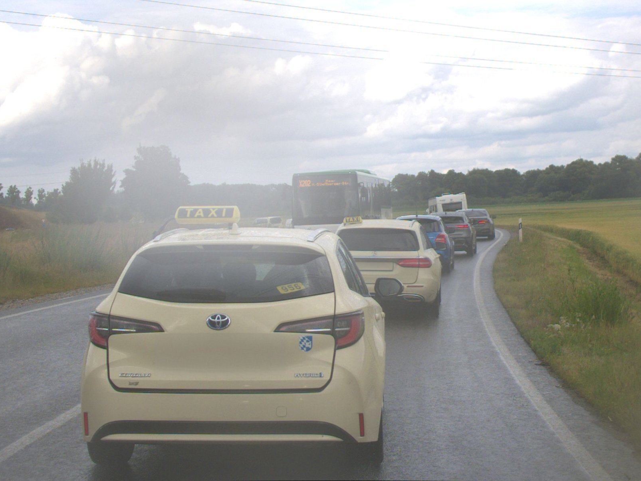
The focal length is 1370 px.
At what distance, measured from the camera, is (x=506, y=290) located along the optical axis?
27593 millimetres

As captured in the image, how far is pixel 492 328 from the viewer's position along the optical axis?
18534mm

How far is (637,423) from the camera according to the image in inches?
381

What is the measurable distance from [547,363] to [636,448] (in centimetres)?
500

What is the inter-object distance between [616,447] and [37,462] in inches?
149

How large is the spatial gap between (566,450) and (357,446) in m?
2.20

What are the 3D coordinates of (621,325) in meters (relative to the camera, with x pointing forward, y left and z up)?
(18.31, -4.03, -1.13)

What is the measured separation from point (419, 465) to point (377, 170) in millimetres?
47552

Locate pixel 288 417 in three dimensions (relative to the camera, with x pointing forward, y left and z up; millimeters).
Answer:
(7107, 164, -910)

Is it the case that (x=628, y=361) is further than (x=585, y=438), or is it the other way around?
(x=628, y=361)

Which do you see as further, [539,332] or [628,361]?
[539,332]

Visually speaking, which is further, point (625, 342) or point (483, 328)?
point (483, 328)

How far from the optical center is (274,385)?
23.4 ft

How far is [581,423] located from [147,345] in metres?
4.09

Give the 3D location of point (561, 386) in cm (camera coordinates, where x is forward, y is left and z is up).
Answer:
(1229, -216, -130)

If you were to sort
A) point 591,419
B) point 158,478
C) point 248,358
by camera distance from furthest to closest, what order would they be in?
1. point 591,419
2. point 158,478
3. point 248,358

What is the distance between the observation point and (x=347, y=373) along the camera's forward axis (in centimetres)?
722

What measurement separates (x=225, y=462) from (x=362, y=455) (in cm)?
105

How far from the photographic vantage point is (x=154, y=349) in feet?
23.6

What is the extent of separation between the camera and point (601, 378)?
12.0 metres

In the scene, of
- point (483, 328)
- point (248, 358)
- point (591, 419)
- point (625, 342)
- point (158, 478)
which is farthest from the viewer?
point (483, 328)

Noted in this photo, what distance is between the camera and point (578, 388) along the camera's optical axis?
39.8 feet

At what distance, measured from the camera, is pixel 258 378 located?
23.5ft
